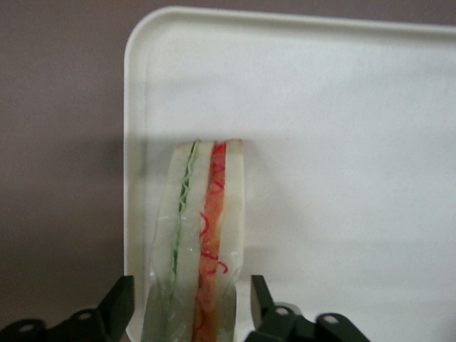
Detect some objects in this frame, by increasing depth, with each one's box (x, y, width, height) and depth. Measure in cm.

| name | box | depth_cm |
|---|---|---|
| wrapped sandwich | [142, 140, 102, 202] | 14.2 |
| white tray | [124, 8, 332, 334] | 18.5 |

